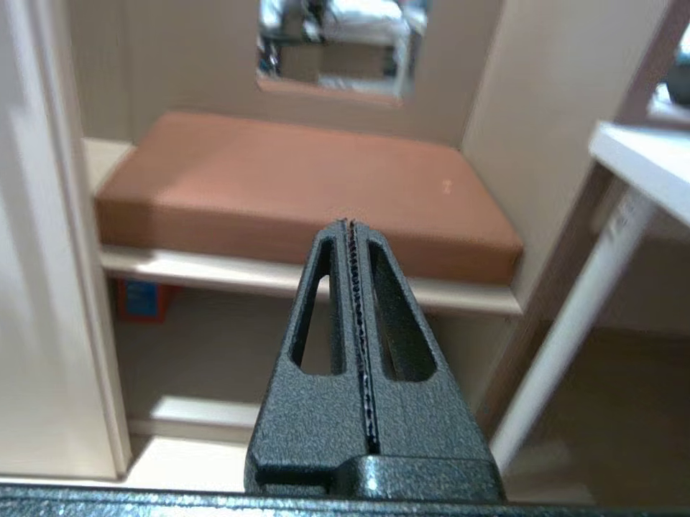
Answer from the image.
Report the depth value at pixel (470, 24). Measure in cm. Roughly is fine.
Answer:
Roughly 99 centimeters.
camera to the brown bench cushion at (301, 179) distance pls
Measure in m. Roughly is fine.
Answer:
Roughly 0.82 meters.
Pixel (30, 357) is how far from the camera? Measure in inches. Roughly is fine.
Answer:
Roughly 25 inches.
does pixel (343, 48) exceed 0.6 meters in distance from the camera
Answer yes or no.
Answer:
Yes.
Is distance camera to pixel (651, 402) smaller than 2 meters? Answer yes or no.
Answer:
Yes.
